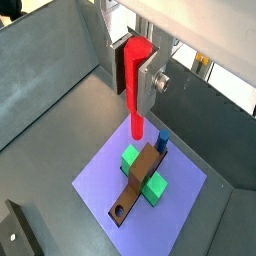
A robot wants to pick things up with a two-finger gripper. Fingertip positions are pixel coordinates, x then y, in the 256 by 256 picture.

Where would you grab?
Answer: [[125, 178], [162, 171]]

